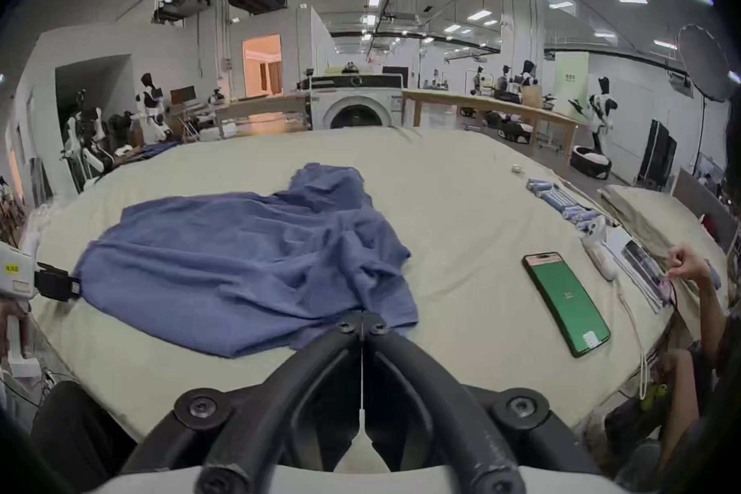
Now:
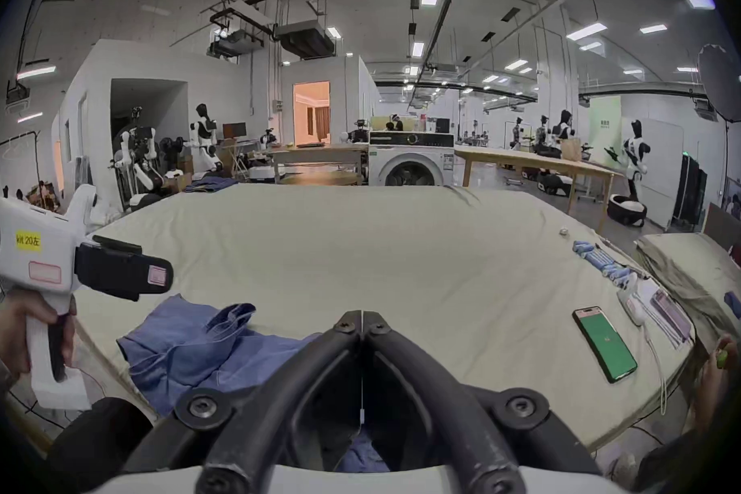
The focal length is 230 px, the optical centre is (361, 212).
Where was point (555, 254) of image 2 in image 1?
[504, 191]
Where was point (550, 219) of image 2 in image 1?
[502, 156]
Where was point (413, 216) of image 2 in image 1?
[342, 154]
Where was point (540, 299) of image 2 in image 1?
[482, 242]
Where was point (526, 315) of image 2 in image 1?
[460, 262]
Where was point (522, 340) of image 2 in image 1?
[450, 295]
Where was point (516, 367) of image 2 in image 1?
[436, 335]
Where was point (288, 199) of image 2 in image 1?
[216, 152]
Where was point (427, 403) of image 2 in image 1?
on the gripper
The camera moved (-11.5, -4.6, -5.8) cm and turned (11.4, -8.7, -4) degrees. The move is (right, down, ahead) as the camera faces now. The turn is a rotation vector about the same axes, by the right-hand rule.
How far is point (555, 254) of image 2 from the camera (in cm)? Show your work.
Match in image 1: (504, 191)
Lens distortion: too large to triangulate
Depth by eye ~ 45.3 cm
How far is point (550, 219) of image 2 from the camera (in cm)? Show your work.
Match in image 1: (502, 156)
Lens distortion: too large to triangulate
Depth by eye ~ 66.5 cm
